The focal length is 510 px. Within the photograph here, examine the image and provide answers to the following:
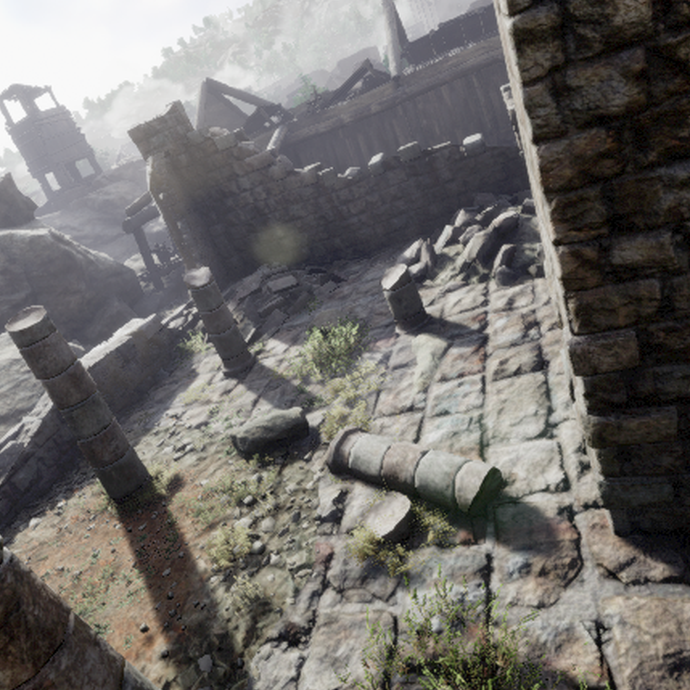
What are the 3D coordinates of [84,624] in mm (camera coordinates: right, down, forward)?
(-1369, 1446, 2812)

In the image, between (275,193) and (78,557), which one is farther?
(275,193)

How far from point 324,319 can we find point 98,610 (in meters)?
6.35

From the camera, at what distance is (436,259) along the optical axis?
11094mm

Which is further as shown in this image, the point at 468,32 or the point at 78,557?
the point at 468,32

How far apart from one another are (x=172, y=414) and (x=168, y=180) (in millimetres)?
6841

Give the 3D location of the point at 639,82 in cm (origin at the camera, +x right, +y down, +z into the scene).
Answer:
(161, -145, 274)

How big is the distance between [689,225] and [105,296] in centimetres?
1913

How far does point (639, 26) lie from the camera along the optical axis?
8.51ft

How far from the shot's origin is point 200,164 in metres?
14.1

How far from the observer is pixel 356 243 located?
14465 millimetres

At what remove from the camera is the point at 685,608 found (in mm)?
4174

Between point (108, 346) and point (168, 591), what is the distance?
6887 millimetres

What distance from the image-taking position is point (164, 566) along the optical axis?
641 cm

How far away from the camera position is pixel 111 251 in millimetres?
32511

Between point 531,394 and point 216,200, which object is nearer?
point 531,394

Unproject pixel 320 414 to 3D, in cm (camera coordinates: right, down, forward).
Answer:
(-40, 105, 832)

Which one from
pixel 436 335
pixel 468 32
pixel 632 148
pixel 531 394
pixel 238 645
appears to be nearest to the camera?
pixel 632 148

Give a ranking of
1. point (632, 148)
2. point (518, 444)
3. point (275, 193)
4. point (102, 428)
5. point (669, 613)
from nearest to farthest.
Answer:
point (632, 148) → point (669, 613) → point (518, 444) → point (102, 428) → point (275, 193)

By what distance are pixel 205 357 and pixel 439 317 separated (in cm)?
578

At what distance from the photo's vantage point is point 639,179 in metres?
3.03

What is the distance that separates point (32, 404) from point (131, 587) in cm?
699

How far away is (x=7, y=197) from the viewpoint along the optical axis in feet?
61.9
